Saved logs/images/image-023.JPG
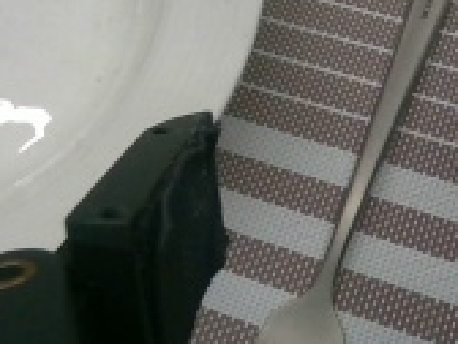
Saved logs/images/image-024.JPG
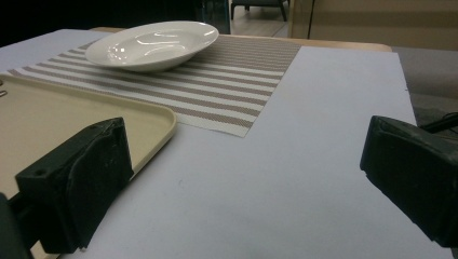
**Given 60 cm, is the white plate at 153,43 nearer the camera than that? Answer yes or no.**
Yes.

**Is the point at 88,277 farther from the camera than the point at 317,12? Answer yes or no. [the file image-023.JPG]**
No.

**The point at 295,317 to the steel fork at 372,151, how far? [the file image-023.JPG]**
Around 5.3 cm.

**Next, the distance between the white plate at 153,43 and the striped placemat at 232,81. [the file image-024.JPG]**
Around 21.1 cm.

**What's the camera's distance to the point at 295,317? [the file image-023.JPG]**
Around 16.3 cm.

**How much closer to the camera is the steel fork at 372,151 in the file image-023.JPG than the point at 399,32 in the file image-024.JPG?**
110.2 cm.

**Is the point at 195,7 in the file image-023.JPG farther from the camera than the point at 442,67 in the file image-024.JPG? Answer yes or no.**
No.

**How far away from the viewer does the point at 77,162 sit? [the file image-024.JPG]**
Around 6.1 cm.

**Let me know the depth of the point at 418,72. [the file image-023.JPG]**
Around 18.1 cm.

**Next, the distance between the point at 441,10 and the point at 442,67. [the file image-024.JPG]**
Around 93.0 cm.

